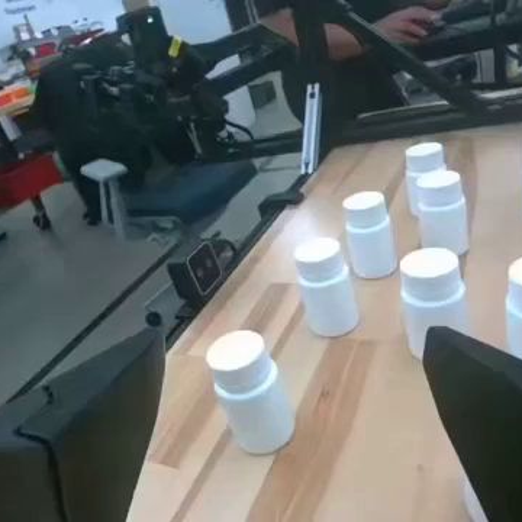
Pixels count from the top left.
Is the cap seen at [431, 277] less than 40 centimetres from where the fingers end? Reply YES or NO.
=> YES
How far should the end effector advance along its axis to be level with the bottle seen at [244, 370] in cm? Round it. Reply in plain English.
=> 13 centimetres in the pointing direction.
the move, not forward, that aims the claw at the bottle seen at [244, 370] in cm? Round it. Reply in plain English.
=> 2 centimetres left and 9 centimetres down.
